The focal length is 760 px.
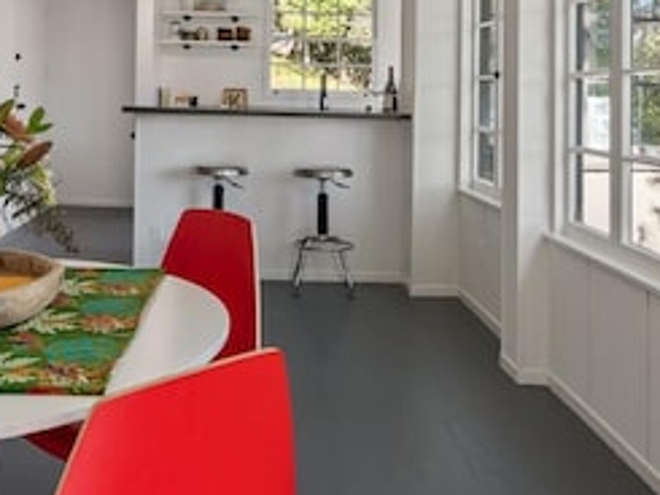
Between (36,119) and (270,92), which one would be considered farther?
(270,92)

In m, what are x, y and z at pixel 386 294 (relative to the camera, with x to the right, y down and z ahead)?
(0.32, 0.26, 4.96)

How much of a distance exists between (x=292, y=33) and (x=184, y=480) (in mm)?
5756

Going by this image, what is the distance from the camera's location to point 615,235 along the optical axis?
9.91 feet

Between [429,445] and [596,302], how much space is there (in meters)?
0.82

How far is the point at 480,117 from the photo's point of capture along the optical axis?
4661 mm

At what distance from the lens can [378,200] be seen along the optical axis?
5.22 meters

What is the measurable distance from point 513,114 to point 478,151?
126cm

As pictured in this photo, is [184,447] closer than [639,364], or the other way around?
[184,447]

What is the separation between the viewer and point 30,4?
20.9ft

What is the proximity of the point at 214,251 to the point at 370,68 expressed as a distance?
4.56 metres

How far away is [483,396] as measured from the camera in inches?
133

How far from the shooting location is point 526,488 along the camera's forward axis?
261 cm

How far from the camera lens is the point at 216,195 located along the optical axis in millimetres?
4845

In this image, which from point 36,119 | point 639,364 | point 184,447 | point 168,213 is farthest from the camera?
point 168,213

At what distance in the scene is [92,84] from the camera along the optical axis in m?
7.23

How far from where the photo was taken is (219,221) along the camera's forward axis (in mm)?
2093

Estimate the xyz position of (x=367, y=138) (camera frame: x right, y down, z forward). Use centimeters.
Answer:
(23, -75, 513)

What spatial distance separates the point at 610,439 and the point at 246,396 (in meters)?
2.33

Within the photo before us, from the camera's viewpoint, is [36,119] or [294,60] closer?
[36,119]

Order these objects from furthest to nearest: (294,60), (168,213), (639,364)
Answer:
(294,60)
(168,213)
(639,364)

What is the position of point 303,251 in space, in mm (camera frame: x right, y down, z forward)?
(-205, 2, 5065)

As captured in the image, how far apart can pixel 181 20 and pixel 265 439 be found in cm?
612
